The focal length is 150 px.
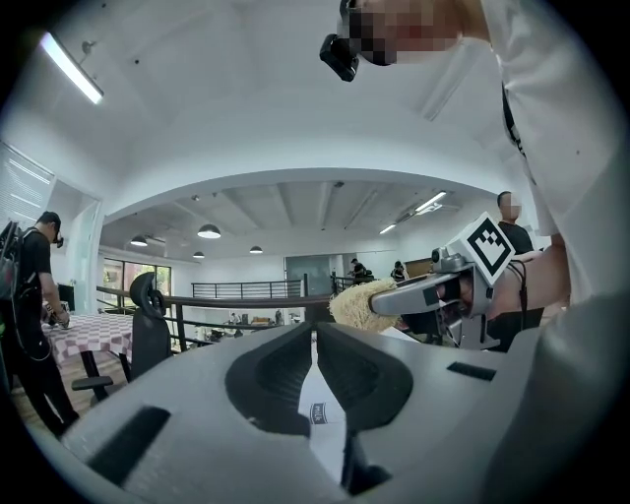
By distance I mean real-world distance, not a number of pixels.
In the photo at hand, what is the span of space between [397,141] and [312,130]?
3.384ft

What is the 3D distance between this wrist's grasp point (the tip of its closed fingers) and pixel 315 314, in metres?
1.134

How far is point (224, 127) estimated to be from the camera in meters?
1.367

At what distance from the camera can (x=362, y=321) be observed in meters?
0.180

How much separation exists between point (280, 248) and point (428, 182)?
5720 mm

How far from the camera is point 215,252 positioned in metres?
6.290

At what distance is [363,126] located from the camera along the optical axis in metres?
1.443

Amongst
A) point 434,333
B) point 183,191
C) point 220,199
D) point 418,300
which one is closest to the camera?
point 418,300

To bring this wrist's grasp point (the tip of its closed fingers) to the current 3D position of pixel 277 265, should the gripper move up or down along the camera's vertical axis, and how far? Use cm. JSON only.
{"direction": "down", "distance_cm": 57.6}

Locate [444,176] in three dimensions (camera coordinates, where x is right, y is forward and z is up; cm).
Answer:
(162.3, 140.8, 93.4)

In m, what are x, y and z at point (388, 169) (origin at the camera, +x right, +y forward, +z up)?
(0.763, 1.354, 0.849)

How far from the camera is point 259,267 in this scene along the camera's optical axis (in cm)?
625.3

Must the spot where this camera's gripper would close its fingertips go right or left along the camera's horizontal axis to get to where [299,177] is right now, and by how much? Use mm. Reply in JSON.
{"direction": "left", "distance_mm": 167}

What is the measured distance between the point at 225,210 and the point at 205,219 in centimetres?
110.5

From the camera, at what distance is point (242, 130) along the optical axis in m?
1.363

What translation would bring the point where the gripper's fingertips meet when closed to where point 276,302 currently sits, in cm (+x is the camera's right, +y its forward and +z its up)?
(-32.4, 103.5, -36.7)

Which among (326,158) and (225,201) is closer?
(326,158)

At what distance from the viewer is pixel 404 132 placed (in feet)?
4.855

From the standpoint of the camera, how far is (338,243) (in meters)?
6.552

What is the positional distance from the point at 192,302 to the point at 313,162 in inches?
69.17

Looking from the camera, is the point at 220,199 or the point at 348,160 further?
the point at 220,199

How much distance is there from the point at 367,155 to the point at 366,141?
222mm

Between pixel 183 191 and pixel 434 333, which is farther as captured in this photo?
pixel 183 191

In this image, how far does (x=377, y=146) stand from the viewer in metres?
1.403

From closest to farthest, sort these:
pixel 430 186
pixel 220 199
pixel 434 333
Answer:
pixel 434 333 → pixel 430 186 → pixel 220 199

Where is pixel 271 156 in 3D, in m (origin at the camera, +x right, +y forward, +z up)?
(-0.441, 1.312, 0.951)

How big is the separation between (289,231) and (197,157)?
17.317 ft
